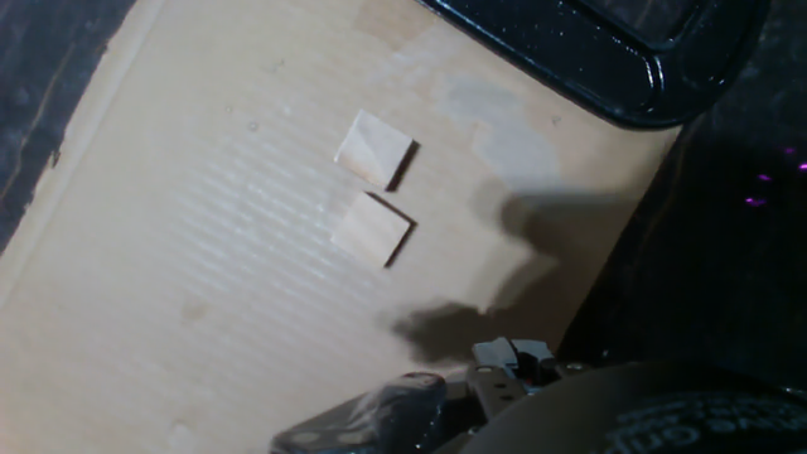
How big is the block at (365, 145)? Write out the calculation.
Actual span ≈ 3.0 cm
Endpoints: (347, 135), (400, 165)
Span in the image = √((400 − 347)² + (165 − 135)²) = 61 px
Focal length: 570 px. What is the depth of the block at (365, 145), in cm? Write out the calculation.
Distance = focal length × actual span / span in the image = 570 × 3.0 / 61 = 28.0 cm
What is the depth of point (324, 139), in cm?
31.1
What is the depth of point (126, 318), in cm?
31.0
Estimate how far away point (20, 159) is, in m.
0.307
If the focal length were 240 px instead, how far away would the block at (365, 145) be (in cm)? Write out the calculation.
Distance = focal length × actual span / span in the image = 240 × 3.0 / 61 = 11.8 cm
